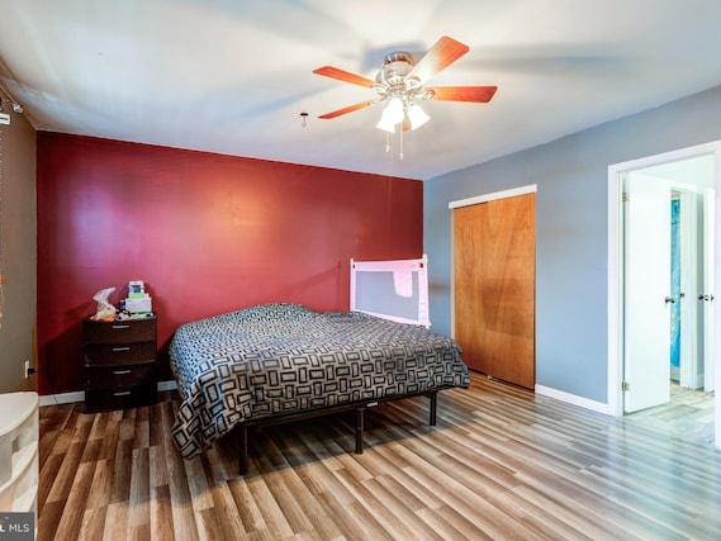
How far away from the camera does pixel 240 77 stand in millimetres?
2275

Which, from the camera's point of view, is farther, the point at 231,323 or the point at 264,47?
the point at 231,323

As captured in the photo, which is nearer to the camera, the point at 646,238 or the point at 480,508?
the point at 480,508

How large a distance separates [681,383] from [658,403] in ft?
3.07

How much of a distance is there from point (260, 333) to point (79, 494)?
55.9 inches

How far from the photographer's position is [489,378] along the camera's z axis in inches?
162

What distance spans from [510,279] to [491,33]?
254 centimetres

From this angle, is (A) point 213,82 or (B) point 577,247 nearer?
(A) point 213,82

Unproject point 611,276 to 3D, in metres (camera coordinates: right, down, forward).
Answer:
(1.95, 0.05, 3.02)

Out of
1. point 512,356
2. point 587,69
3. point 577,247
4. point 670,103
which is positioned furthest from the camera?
point 512,356

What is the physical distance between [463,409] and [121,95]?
340cm

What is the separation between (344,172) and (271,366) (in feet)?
9.60

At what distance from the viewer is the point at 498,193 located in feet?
13.1

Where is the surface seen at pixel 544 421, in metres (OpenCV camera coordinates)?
(1.39, 1.14, 2.93)

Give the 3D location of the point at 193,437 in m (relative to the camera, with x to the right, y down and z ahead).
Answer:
(-0.86, 0.86, 1.95)

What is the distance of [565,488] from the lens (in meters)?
2.02

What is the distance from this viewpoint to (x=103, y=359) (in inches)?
118

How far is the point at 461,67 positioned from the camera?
2189 mm

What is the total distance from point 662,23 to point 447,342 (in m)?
2.10

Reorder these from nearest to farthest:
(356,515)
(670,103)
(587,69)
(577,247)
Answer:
1. (356,515)
2. (587,69)
3. (670,103)
4. (577,247)

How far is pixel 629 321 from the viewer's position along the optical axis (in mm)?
3031

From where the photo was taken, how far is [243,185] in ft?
12.9

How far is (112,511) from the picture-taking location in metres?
1.76
